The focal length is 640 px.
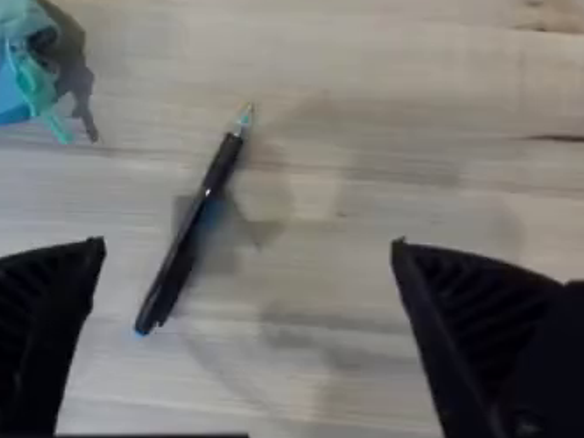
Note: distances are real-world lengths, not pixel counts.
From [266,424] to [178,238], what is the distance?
0.408 ft

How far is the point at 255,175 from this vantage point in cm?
37.3

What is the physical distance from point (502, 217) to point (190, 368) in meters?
0.202

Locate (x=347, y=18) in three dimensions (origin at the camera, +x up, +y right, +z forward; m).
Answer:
(0.114, 0.031, 0.366)

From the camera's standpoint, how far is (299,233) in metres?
0.377

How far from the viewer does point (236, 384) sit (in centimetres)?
38.6

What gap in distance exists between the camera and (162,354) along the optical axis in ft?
1.254

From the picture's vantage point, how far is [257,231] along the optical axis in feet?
1.235

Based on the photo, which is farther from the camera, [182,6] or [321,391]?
[321,391]

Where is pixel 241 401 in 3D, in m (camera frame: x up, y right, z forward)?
(-0.109, -0.030, 0.387)

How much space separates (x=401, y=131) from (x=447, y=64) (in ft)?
0.149

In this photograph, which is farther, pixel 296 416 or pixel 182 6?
pixel 296 416

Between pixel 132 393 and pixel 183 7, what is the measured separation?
23.0 centimetres

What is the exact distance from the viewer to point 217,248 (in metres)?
0.377

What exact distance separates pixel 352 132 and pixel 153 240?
132 millimetres

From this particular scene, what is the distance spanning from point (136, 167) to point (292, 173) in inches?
3.60

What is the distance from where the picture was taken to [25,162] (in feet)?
1.204

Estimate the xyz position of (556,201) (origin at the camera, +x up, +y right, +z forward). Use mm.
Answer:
(10, 150, 381)

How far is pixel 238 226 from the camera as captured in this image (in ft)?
1.232

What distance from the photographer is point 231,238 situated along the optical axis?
0.376 metres
